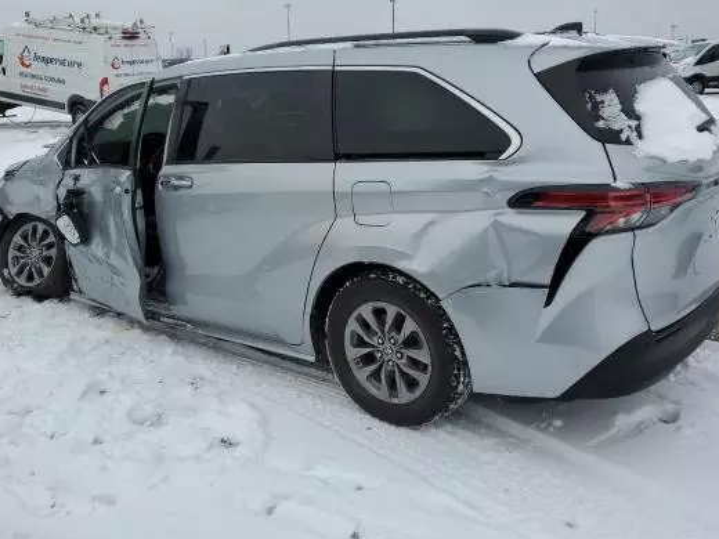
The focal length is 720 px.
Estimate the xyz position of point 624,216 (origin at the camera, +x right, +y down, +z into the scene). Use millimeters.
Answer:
(1049, -211, 2870)

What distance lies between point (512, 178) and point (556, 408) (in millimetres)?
1386

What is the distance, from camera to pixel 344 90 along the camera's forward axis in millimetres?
3626

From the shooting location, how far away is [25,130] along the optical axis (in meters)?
18.3

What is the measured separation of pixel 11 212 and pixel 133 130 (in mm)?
1366

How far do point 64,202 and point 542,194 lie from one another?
329cm

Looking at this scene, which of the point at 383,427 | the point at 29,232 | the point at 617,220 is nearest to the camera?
the point at 617,220

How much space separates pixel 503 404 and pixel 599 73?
5.68 feet

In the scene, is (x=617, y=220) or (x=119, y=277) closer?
(x=617, y=220)

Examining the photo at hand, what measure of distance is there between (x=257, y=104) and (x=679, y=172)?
2.18 m

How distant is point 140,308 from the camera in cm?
448

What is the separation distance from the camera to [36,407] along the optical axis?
12.4ft

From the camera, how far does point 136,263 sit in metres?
4.40

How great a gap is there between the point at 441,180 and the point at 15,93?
730 inches

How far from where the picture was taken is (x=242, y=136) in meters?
3.98

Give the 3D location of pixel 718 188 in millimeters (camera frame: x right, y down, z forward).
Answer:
(1616, -365, 3261)

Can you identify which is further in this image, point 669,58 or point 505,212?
point 669,58

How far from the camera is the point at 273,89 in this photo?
3.91 meters

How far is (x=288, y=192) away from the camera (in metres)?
3.71

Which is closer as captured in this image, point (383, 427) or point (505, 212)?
point (505, 212)

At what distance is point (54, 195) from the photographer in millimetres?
4998

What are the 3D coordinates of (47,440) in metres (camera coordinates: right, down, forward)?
(-1.50, 0.82, 3.48)

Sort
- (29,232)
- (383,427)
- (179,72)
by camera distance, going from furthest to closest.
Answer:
(29,232) > (179,72) > (383,427)
